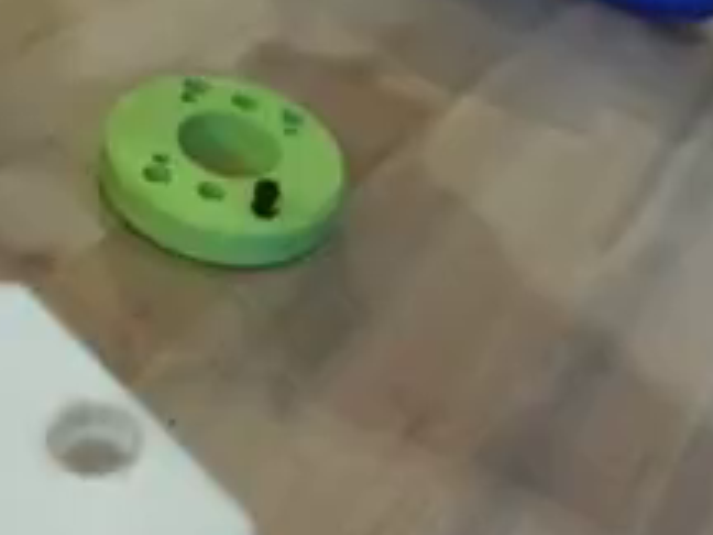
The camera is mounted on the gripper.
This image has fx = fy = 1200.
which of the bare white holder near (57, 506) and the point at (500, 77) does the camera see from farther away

the point at (500, 77)

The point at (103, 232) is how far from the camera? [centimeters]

about 40 cm

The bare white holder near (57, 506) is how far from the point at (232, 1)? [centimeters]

about 46 cm

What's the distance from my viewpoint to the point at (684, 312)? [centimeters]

about 46 cm

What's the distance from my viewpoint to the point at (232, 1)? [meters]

about 0.53 m

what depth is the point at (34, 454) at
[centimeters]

about 11 cm

